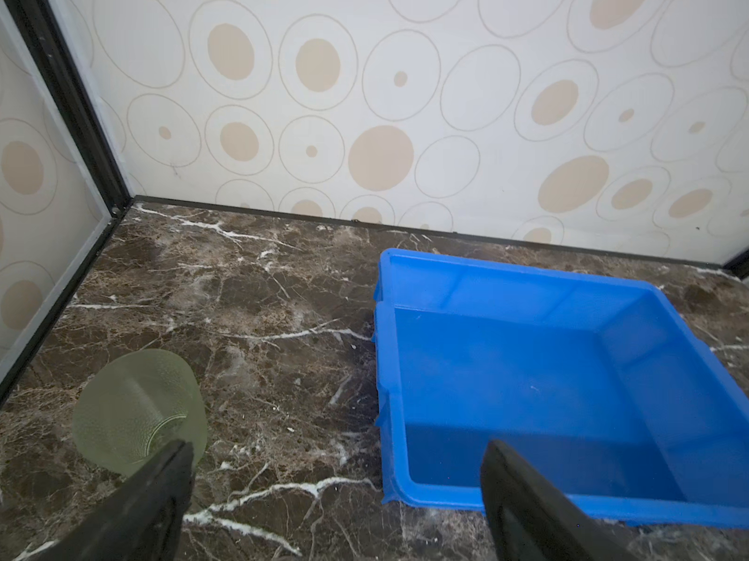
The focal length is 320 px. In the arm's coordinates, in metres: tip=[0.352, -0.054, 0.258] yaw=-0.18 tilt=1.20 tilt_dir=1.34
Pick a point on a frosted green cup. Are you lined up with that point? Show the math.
Frosted green cup: pixel (137, 408)
Spot straight below the gripper: (293, 543)
Offset right in the image ≈ -0.119 m
Offset up in the image ≈ 0.063 m
Image right, in the arm's axes = (cos(yaw), sin(yaw)) = (cos(-0.18), sin(-0.18)) = (0.984, -0.179)
Image up, in the arm's axes = (-sin(yaw), cos(yaw)) = (0.179, 0.984)
Move = offset right × image right + offset up × image up = -0.119 × (0.984, -0.179) + 0.063 × (0.179, 0.984) = (-0.106, 0.083) m
Target = tip + move = (0.352, -0.054) + (-0.106, 0.083) = (0.246, 0.029) m
Length of the move = √((-0.106)² + 0.083²) = 0.135 m
Lined up (within 0.02 m)? 0.135 ≥ 0.02, so no
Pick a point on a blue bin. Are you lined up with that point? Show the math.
Blue bin: pixel (521, 286)
Spot straight below the gripper: (293, 543)
Offset right in the image ≈ 0.267 m
Offset up in the image ≈ 0.236 m
Image right, in the arm's axes = (cos(yaw), sin(yaw)) = (cos(-0.18), sin(-0.18)) = (0.984, -0.179)
Image up, in the arm's axes = (-sin(yaw), cos(yaw)) = (0.179, 0.984)
Move = offset right × image right + offset up × image up = 0.267 × (0.984, -0.179) + 0.236 × (0.179, 0.984) = (0.305, 0.184) m
Target = tip + move = (0.352, -0.054) + (0.305, 0.184) = (0.657, 0.130) m
Length of the move = √(0.305² + 0.184²) = 0.356 m
Lined up (within 0.02 m)? 0.356 ≥ 0.02, so no
